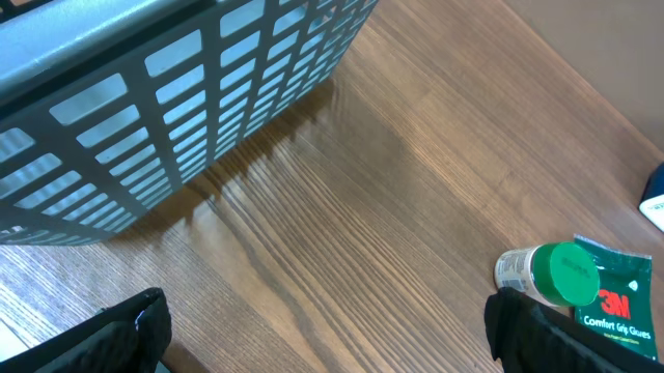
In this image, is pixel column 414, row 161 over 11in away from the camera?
yes
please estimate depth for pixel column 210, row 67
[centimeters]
Pixel column 210, row 67 sits about 16.8cm away.
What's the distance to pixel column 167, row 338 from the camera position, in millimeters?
Roughly 98mm from the viewpoint.
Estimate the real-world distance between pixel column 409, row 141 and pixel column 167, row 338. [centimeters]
Close to 39.1cm.
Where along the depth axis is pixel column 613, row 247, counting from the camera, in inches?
I'd say 19.1in.
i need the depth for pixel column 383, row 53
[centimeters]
I'd say 48.0cm.
